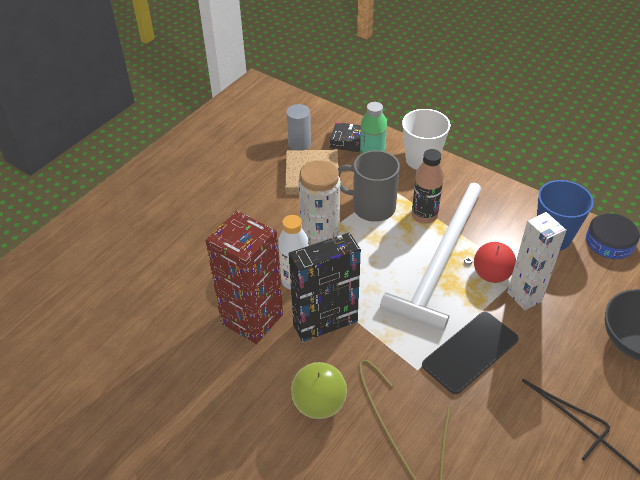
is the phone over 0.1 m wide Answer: no
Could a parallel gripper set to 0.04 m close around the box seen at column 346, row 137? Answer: no
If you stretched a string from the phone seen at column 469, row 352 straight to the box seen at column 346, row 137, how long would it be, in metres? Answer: 0.5
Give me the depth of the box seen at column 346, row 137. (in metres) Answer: 1.5
